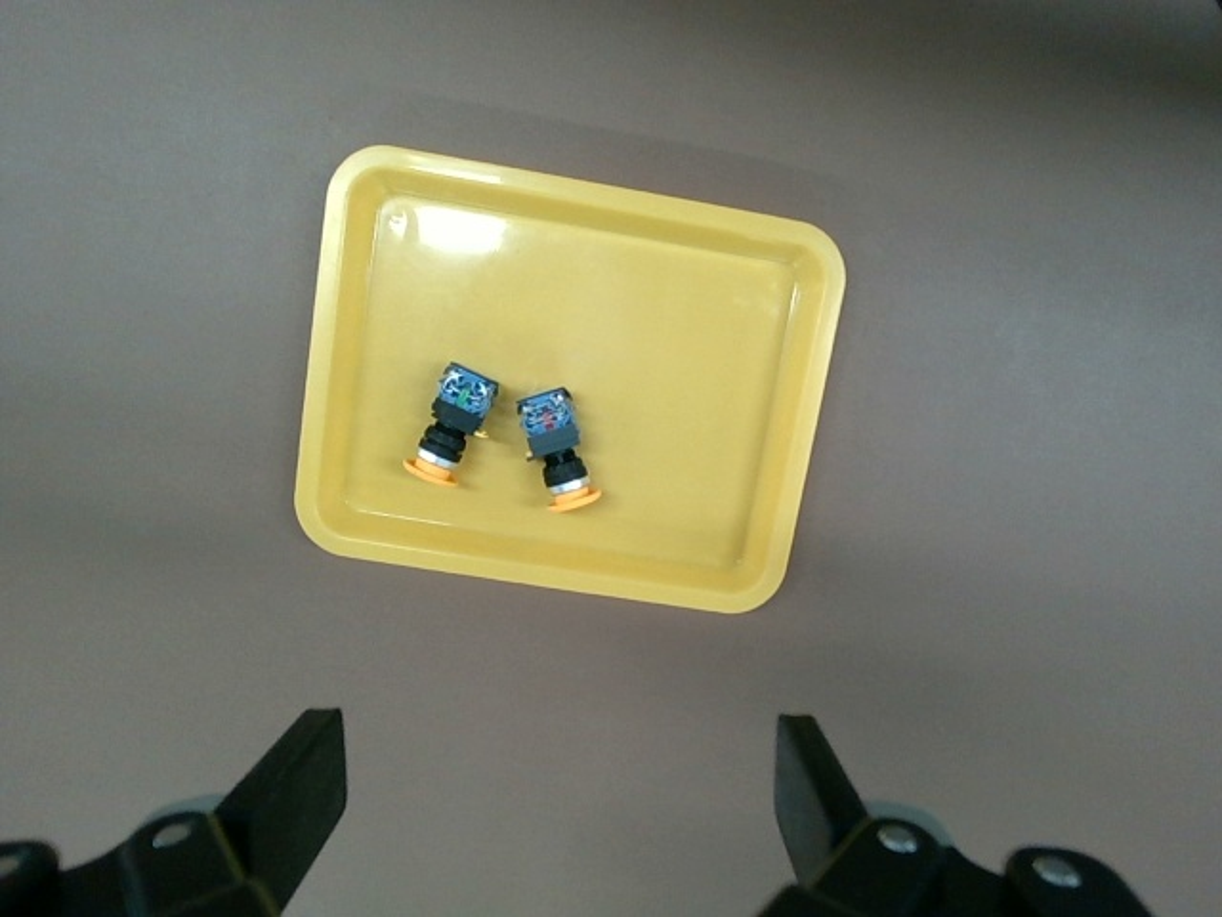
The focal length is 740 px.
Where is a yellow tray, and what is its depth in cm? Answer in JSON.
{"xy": [680, 316], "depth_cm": 50.5}
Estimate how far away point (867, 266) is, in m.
0.505
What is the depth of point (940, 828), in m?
0.573
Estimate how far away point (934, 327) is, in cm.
51.4
